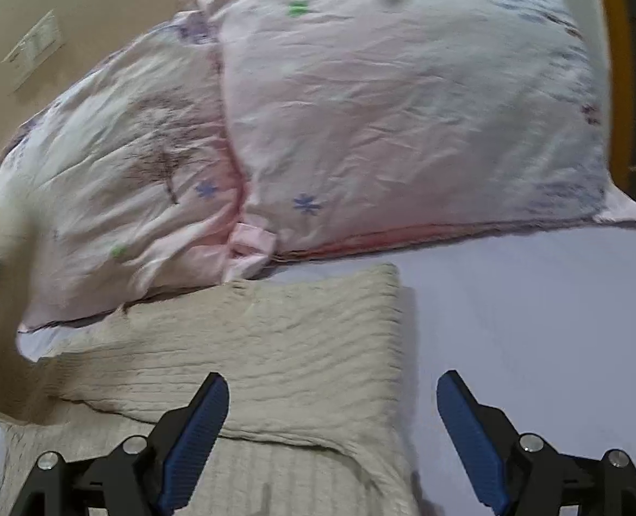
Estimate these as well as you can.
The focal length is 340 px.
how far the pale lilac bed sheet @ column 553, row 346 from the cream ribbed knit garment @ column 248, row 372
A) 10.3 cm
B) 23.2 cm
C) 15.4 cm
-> B
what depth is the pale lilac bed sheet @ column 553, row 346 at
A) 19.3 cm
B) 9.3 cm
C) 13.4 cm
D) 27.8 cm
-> A
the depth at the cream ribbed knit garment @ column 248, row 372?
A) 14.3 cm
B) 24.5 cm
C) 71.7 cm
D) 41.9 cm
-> B
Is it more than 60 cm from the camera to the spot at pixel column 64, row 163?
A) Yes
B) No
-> B
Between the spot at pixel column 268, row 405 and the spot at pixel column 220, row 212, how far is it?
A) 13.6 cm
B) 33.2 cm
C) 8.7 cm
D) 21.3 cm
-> D
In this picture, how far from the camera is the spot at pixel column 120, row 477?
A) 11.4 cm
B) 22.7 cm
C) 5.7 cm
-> C
